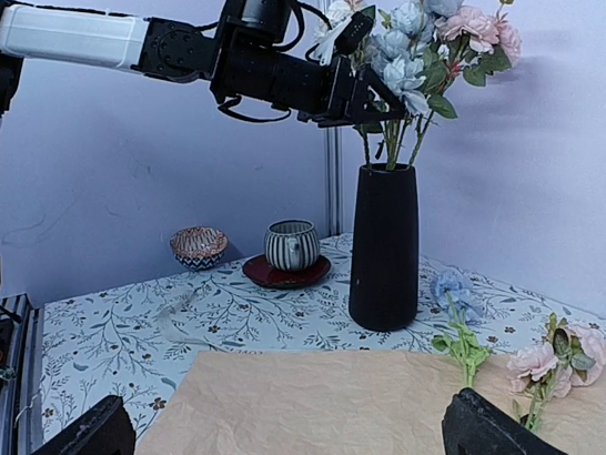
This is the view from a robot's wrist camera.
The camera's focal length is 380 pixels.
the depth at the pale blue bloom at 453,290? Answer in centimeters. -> Roughly 50.9 cm.
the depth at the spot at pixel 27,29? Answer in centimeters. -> Roughly 27.7 cm.
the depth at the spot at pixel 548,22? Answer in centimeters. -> Roughly 43.5 cm.
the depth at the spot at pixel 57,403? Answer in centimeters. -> Roughly 32.6 cm.
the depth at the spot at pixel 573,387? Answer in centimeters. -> Roughly 32.4 cm.
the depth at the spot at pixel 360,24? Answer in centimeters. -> Roughly 38.0 cm.
